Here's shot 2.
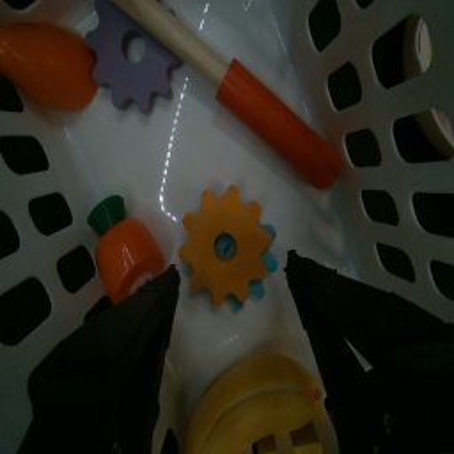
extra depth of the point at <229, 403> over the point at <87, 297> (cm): 2.3
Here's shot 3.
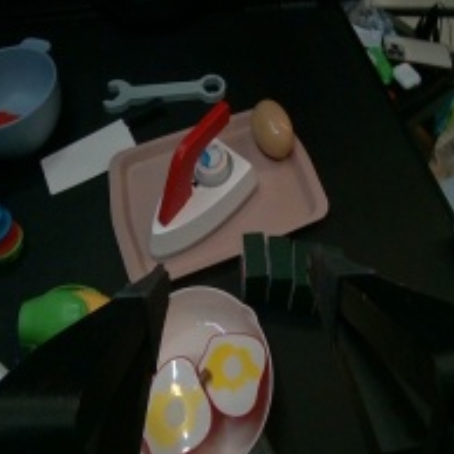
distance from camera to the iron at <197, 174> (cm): 37.4
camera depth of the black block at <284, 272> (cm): 31.3
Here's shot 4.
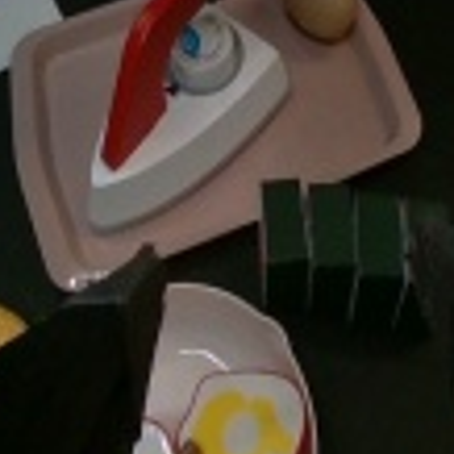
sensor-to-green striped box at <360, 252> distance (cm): 29.5
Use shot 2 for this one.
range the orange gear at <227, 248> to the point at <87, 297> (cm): 8.2
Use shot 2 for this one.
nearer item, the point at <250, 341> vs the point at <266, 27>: point at <266, 27>
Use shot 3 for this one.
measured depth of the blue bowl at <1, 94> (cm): 45.2
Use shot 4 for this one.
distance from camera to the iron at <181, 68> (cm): 35.1
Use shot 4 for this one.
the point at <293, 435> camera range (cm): 26.9
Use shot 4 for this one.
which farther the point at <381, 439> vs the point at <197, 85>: point at <197, 85>
